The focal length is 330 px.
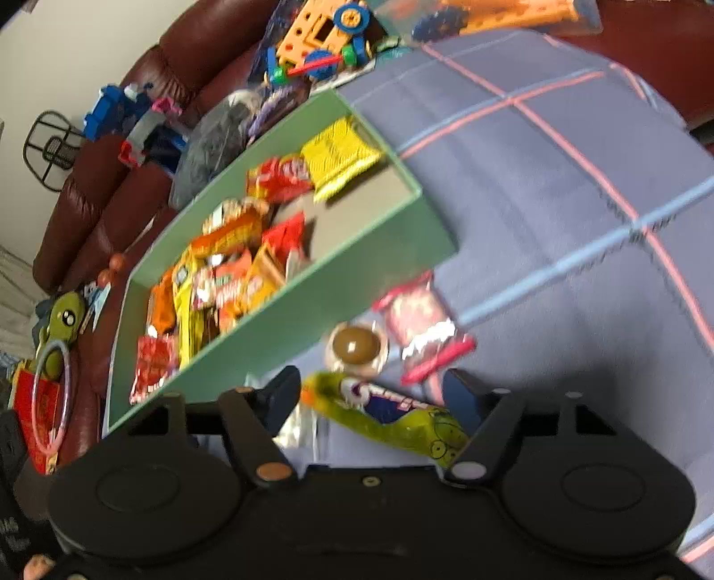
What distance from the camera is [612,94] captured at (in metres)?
0.196

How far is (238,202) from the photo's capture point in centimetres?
28.3

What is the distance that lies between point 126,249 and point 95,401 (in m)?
0.624

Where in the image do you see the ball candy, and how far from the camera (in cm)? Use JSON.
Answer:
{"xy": [357, 345], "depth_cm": 19.5}

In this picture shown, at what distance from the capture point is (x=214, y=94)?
0.760m

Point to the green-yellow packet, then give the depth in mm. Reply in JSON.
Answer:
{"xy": [393, 415], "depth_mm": 148}

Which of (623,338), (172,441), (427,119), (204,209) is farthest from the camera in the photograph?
(204,209)

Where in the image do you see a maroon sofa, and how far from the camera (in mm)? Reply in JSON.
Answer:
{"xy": [133, 178], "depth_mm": 925}

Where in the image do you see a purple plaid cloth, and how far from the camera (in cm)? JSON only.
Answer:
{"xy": [557, 188], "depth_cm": 18.3}

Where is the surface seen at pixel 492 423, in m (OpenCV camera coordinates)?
(0.030, 0.031, 0.072)

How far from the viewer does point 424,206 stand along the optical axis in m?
0.165

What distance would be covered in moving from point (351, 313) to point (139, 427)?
0.157 metres

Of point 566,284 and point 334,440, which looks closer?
point 566,284

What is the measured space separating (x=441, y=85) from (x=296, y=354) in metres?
0.310

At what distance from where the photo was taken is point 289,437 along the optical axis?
19.7 centimetres

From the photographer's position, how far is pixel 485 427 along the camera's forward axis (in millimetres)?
71

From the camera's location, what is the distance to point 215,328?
0.268 meters

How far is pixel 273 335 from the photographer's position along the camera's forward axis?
206 mm

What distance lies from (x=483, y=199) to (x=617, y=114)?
15.3cm

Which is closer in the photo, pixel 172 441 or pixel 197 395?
pixel 172 441

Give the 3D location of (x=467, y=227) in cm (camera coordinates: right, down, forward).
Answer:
(6.3, -4.2, 20.5)
